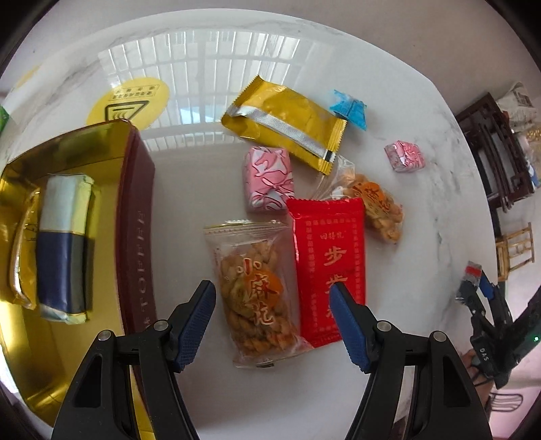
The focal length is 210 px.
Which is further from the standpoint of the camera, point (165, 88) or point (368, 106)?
point (368, 106)

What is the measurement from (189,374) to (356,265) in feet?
0.490

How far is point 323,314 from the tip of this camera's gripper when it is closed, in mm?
45

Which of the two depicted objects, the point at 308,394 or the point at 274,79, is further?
the point at 274,79

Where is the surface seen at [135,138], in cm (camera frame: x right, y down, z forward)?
(-8.1, -5.4, 9.6)

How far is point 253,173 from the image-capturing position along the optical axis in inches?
5.41

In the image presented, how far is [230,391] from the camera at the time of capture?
0.122 m

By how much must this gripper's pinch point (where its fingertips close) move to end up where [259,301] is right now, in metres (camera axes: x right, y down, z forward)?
(-0.007, 0.010, -0.008)

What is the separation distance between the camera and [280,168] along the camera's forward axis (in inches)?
5.53

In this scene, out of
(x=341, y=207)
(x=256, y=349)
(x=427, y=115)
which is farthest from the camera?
(x=427, y=115)

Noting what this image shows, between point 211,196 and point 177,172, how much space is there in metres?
0.036

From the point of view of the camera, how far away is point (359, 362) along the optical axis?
6.5cm

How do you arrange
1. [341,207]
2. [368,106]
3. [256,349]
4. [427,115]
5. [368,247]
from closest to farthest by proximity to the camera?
1. [256,349]
2. [341,207]
3. [368,247]
4. [368,106]
5. [427,115]

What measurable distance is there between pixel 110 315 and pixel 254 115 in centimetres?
19.6

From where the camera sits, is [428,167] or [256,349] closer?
[256,349]

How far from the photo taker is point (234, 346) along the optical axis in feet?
0.428

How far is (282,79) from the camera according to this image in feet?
0.646

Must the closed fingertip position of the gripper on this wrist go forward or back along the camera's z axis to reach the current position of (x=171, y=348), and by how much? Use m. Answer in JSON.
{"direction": "back", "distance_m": 0.069}

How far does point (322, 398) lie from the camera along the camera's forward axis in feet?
0.439

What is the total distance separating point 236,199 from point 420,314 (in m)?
0.225

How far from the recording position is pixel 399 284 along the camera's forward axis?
6.80 inches

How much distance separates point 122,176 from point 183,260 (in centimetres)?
7.2

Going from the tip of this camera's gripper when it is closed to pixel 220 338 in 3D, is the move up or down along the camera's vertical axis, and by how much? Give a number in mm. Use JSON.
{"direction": "down", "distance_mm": 43}

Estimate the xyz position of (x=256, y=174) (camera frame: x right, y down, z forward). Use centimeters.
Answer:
(-1.0, -3.6, 13.7)

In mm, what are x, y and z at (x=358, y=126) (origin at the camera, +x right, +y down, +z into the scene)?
(91, -107, 185)

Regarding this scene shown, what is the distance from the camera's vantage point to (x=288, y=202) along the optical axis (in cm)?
14.0

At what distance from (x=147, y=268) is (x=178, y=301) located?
1.22 inches
